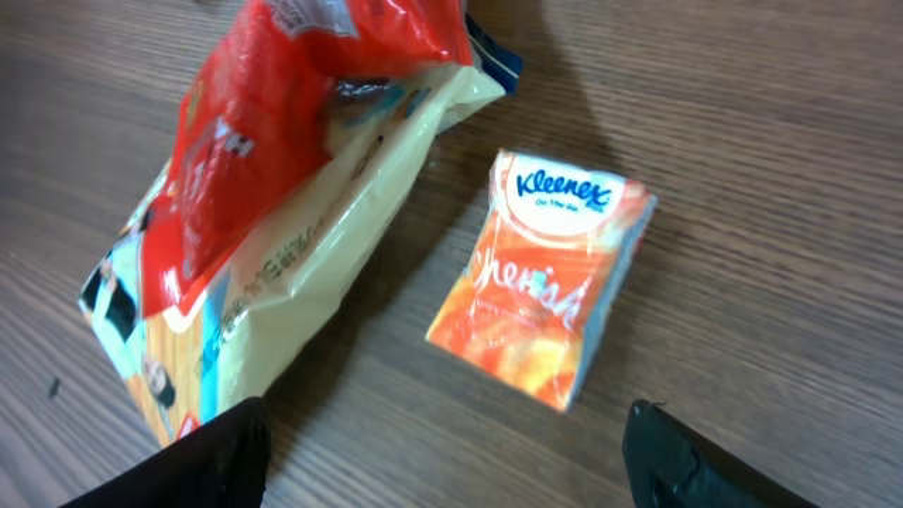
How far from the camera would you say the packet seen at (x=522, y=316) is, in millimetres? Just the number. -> 141
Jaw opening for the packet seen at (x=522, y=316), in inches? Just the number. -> 1.9
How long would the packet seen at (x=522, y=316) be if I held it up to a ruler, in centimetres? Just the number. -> 7.1
